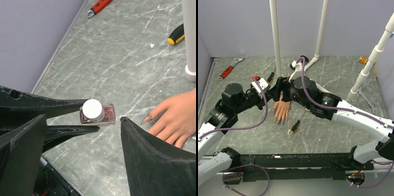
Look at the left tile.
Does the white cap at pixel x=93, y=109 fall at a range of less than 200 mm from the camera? Yes.
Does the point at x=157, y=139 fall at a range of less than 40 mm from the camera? No.
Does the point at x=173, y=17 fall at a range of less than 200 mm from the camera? No.
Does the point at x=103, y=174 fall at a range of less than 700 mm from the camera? Yes.
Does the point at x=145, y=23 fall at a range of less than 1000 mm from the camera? Yes.
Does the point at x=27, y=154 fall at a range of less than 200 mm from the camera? Yes.
